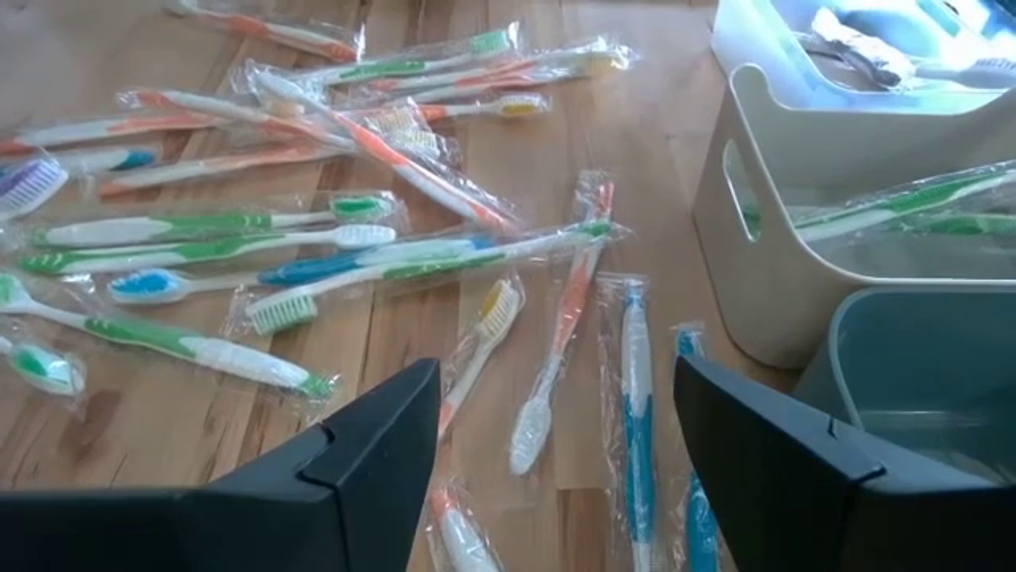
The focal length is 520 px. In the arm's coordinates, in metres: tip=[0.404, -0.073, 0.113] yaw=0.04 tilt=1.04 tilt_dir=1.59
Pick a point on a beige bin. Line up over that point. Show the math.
Beige bin: at (827, 156)
Going straight down, the gripper lands at: (534, 523)
Gap right in the picture: about 0.175 m
Gap up in the picture: about 0.194 m
Picture right, in the arm's axes = (cos(yaw), sin(yaw)) = (cos(0.04), sin(0.04)) = (0.999, 0.040)
Picture up, in the arm's axes = (-sin(yaw), cos(yaw)) = (-0.040, 0.999)
Move = gap right * picture right + gap up * picture up = 0.175 * (0.999, 0.040) + 0.194 * (-0.040, 0.999) = (0.167, 0.201) m
Target = tip + move = (0.404, -0.073) + (0.167, 0.201) = (0.571, 0.128) m
Distance to move = sqrt(0.167^2 + 0.201^2) = 0.261 m
Lined up before moving (within 0.02 m)? 0.261 >= 0.02, so no
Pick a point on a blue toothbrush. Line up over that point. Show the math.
Blue toothbrush: at (689, 340)
Going straight down, the gripper lands at: (534, 523)
Gap right in the picture: about 0.075 m
Gap up in the picture: about 0.079 m
Picture right, in the arm's axes = (cos(yaw), sin(yaw)) = (cos(0.04), sin(0.04)) = (0.999, 0.040)
Picture up, in the arm's axes = (-sin(yaw), cos(yaw)) = (-0.040, 0.999)
Move = gap right * picture right + gap up * picture up = 0.075 * (0.999, 0.040) + 0.079 * (-0.040, 0.999) = (0.072, 0.082) m
Target = tip + move = (0.404, -0.073) + (0.072, 0.082) = (0.476, 0.009) m
Distance to move = sqrt(0.072^2 + 0.082^2) = 0.109 m
Lined up before moving (within 0.02 m)? 0.109 >= 0.02, so no
